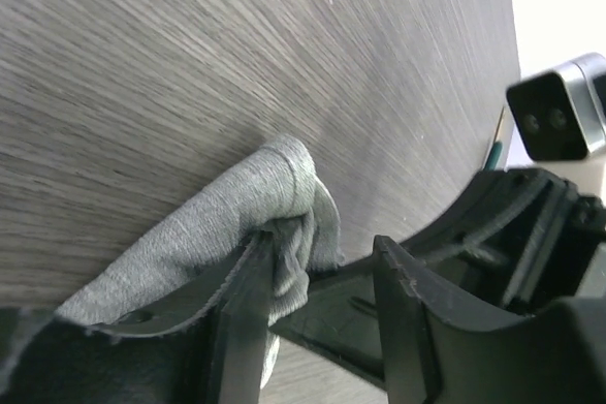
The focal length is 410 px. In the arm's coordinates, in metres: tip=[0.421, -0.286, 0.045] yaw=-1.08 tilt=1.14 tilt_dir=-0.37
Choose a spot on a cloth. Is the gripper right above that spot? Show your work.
Cloth: pixel (274, 192)
Where the gripper would land: (300, 240)
Gap right in the picture ~ -0.013 m
Gap up in the picture ~ 0.020 m
Picture right, in the arm's axes = (cos(yaw), sin(yaw)) = (cos(-1.08), sin(-1.08)) = (0.471, -0.882)
Picture up, in the arm's axes = (-sin(yaw), cos(yaw)) = (0.882, 0.471)
Move = gap right * picture right + gap up * picture up = -0.013 * (0.471, -0.882) + 0.020 * (0.882, 0.471) = (0.012, 0.021) m
Goal = tip + move = (0.421, -0.286) + (0.012, 0.021) = (0.433, -0.265) m
Length of the move = sqrt(0.012**2 + 0.021**2) = 0.024 m
Lined up (within 0.02 m)? 0.024 >= 0.02, so no
